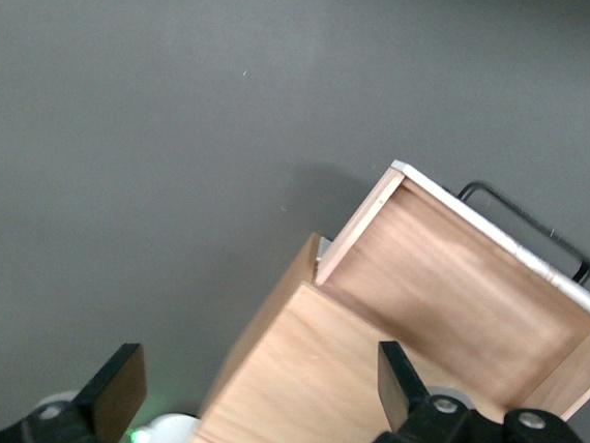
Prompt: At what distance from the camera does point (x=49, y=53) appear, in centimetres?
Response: about 59.3 centimetres

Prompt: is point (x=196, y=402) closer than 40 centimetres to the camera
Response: no

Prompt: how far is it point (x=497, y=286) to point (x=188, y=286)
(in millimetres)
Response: about 455 millimetres

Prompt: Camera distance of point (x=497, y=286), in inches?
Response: about 18.7 inches

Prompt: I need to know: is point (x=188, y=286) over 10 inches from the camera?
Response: yes

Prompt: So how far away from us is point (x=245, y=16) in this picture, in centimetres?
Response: about 55.1 centimetres

